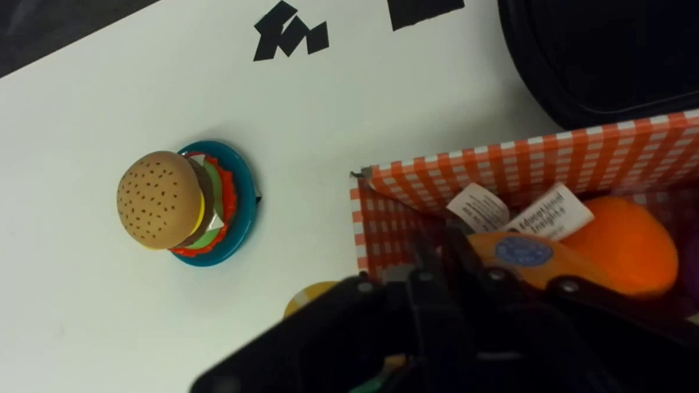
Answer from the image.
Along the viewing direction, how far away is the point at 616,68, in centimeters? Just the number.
24.4
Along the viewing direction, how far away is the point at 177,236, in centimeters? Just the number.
29.0
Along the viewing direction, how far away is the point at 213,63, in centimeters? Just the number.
35.5
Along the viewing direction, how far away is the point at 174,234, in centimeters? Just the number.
28.9
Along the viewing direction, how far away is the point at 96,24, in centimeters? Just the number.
142.6
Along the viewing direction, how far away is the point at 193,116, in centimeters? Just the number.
35.8
